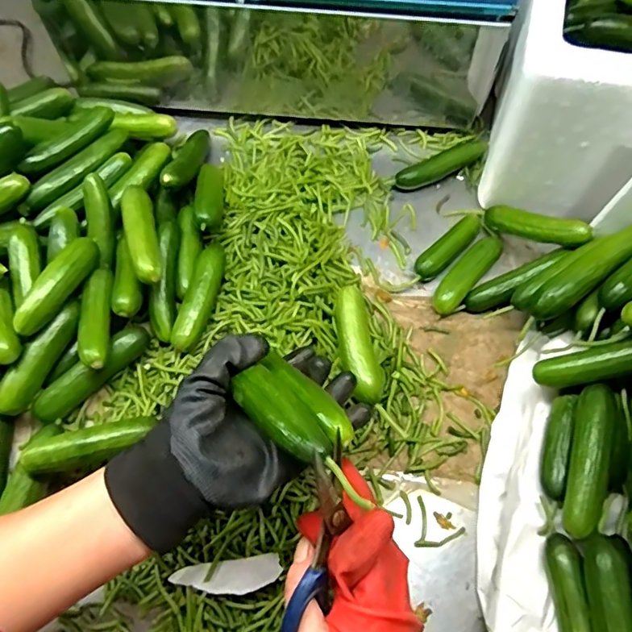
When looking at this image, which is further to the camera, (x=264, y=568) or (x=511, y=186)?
(x=511, y=186)

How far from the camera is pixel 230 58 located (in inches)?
25.49

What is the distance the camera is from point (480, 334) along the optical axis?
1.685 ft

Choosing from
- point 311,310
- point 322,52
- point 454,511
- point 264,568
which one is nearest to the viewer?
point 264,568

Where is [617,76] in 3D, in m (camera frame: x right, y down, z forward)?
(0.245, -0.195, 0.402)

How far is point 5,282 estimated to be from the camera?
0.456m

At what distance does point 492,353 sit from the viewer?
0.504 meters

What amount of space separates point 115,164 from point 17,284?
6.46 inches

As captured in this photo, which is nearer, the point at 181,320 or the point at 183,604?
the point at 183,604

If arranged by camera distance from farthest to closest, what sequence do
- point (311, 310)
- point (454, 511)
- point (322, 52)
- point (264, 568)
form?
point (322, 52)
point (311, 310)
point (454, 511)
point (264, 568)

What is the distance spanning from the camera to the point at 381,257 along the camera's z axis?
0.547 metres

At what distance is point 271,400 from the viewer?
306mm

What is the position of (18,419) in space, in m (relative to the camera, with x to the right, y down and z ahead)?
(-0.275, 0.096, 0.455)

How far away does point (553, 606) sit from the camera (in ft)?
1.223

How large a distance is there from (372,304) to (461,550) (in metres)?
0.244

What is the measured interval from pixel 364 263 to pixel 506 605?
336 mm

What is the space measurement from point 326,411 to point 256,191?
12.31 inches

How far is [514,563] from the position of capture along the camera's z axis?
389 millimetres

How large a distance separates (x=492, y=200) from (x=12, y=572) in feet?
1.767

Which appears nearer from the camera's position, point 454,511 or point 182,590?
point 182,590

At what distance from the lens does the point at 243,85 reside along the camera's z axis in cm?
63.6

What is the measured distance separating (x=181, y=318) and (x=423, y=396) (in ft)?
0.798

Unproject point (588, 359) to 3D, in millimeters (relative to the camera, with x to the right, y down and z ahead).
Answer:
(224, 35, 406)
